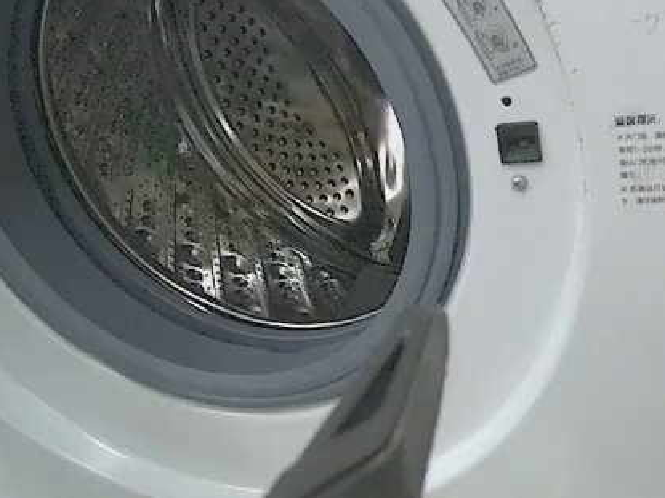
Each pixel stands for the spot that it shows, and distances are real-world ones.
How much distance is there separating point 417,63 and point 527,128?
0.211 ft

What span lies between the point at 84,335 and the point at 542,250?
32.4cm

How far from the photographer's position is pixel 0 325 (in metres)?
0.62

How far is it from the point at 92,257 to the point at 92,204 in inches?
1.57

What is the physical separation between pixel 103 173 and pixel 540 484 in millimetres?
395

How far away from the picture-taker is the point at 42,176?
0.62 m

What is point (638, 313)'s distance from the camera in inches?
15.48

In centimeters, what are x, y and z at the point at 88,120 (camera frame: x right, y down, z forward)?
(-16.7, -9.1, 64.7)

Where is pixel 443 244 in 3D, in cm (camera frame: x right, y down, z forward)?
(6.0, -0.3, 44.8)

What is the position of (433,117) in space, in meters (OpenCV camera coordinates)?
(0.051, -0.068, 0.417)

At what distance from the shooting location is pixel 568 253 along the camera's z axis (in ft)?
1.36

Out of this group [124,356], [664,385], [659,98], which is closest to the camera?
[659,98]

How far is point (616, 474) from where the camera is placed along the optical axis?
1.459 ft

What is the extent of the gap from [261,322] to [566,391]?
25.6cm

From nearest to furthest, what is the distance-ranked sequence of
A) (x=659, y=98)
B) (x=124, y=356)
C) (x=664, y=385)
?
1. (x=659, y=98)
2. (x=664, y=385)
3. (x=124, y=356)

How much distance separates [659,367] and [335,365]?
20.8 centimetres

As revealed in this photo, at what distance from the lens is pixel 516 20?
378 mm

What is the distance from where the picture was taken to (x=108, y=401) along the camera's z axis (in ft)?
2.02

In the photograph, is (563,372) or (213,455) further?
(213,455)

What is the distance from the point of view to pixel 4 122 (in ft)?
1.93

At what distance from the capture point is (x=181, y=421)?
59.4 centimetres

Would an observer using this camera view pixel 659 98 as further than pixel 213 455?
No
